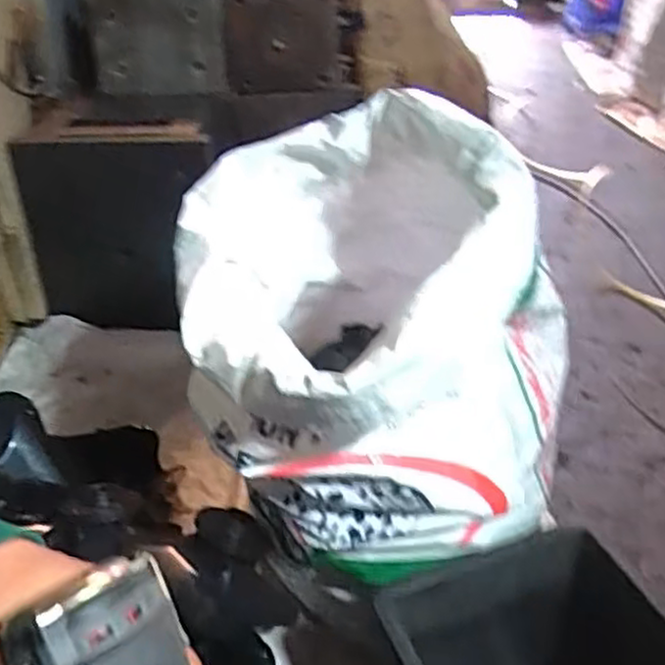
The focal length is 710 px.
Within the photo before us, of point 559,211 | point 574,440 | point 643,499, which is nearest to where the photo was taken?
point 643,499

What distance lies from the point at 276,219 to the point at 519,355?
30.8 centimetres

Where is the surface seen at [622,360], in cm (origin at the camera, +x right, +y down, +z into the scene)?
(56.6, 5.6, 141.4)

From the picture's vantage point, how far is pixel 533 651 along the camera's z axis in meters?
0.835

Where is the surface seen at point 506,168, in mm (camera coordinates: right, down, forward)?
(146, -137, 606)

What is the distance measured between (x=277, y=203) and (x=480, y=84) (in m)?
1.385

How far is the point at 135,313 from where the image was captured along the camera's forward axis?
4.630 feet

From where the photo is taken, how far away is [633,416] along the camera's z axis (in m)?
1.285

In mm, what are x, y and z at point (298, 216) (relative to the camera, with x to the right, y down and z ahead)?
(-42, -142, 878)

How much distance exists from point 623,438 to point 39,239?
1135 mm

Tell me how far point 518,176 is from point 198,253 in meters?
0.312

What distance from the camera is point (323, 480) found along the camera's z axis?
71.0 centimetres

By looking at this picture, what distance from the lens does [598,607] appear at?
31.65 inches

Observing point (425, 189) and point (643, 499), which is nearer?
point (425, 189)

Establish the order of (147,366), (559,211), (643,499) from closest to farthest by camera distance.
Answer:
(643,499), (147,366), (559,211)

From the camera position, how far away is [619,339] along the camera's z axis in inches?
59.15

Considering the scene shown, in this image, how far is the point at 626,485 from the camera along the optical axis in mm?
1146

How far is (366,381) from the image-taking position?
521mm

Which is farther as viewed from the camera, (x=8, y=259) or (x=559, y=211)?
(x=559, y=211)

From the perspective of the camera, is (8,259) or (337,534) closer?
(337,534)

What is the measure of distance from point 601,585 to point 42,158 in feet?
3.710

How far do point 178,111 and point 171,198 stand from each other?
294 millimetres

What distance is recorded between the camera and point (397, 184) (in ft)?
2.891
